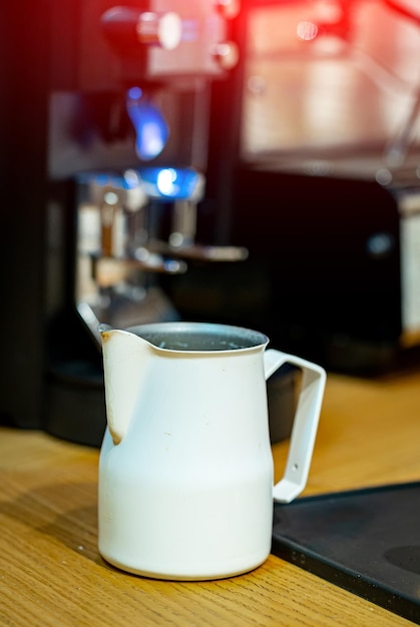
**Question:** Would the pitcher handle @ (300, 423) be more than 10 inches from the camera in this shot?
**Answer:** Yes

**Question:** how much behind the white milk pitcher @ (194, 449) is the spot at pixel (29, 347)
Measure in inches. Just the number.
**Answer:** 9.1

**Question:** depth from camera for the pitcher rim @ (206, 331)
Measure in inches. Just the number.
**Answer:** 28.5

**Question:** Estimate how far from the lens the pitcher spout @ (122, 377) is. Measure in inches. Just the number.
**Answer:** 26.8

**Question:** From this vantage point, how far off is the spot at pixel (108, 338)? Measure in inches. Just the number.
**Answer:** 26.7

